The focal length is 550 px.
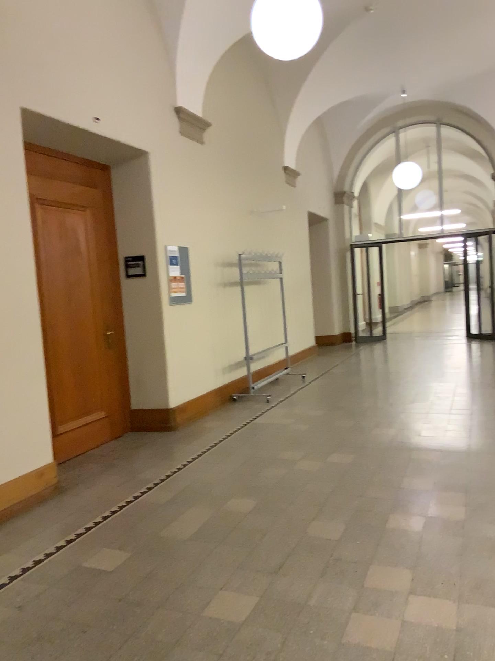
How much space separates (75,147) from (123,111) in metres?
0.54

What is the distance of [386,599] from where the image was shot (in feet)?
7.48

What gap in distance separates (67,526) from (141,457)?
1.30 m

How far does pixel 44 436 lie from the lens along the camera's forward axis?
381cm

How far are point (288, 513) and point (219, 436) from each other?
1.85 meters

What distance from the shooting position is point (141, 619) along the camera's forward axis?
225 centimetres

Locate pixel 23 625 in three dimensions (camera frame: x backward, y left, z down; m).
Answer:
(-2.27, 0.93, 1.25)

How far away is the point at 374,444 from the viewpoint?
4.38 metres

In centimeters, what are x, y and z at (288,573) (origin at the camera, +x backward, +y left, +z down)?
(-254, -20, 116)

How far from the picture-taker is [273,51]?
3826mm

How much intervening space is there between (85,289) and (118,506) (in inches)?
84.5

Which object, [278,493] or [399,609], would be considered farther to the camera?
[278,493]

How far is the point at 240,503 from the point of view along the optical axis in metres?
3.38

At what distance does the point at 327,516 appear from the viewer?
3104mm

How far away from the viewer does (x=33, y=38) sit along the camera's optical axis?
152 inches

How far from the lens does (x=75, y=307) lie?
188 inches

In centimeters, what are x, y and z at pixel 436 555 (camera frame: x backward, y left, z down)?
(-261, -90, 110)

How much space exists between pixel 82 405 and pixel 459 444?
3124 millimetres

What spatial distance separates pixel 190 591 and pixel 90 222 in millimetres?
3516
